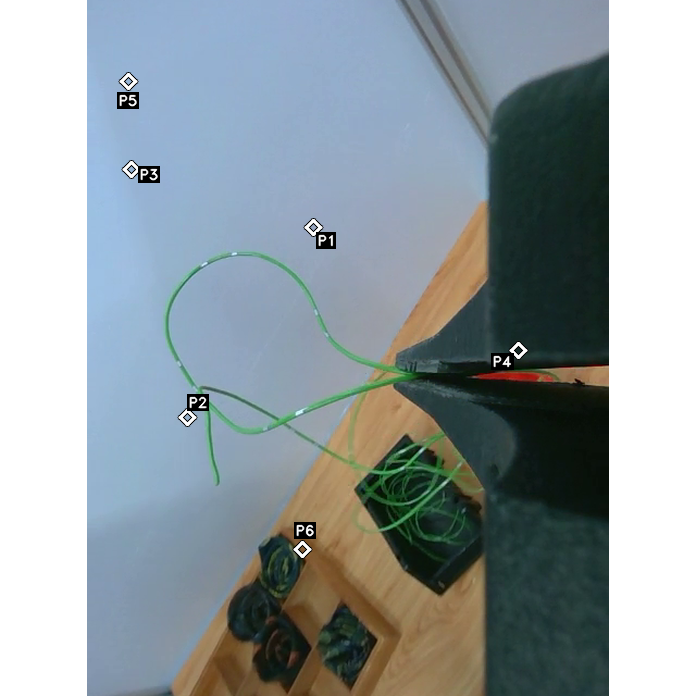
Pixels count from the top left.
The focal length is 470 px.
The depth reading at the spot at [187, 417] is 0.683 m.
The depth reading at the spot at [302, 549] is 0.771 m.
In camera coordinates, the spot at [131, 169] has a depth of 0.517 m.
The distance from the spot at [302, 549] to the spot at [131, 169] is 0.614 m.
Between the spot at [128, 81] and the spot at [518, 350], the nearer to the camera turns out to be the spot at [518, 350].
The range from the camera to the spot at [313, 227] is 0.679 m.
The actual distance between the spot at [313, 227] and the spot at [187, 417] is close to 0.332 m.
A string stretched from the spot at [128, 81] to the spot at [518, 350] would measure 0.583 m.
